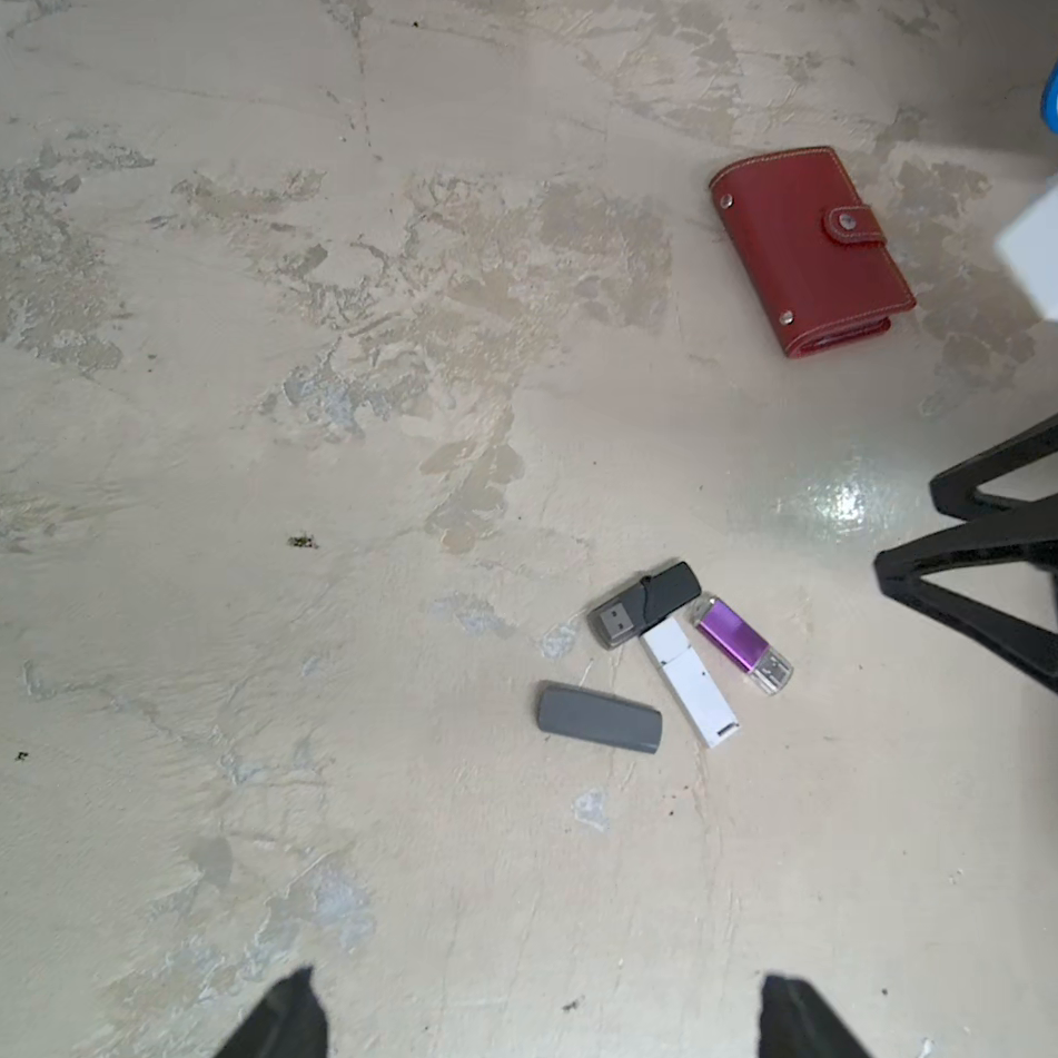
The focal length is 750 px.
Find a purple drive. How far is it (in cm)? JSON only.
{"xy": [720, 623], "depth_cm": 34.5}
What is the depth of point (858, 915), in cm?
32.4
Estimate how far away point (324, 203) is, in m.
0.382
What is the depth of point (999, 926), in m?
0.333
